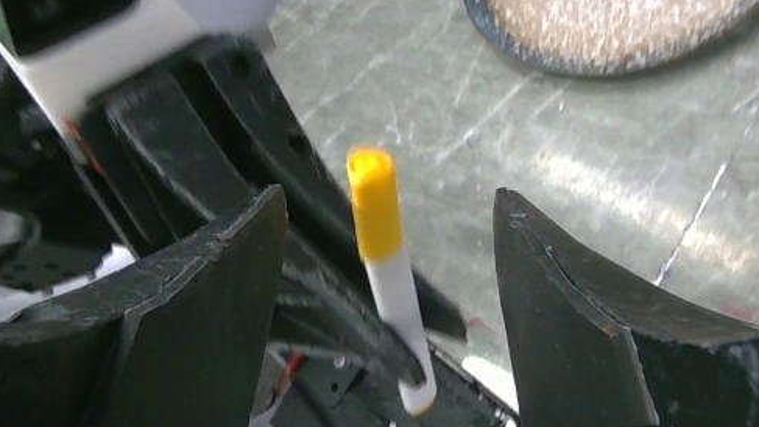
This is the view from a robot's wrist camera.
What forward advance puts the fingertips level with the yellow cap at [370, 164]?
0.9 cm.
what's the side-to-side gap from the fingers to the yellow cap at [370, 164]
Left by 0.4 cm.
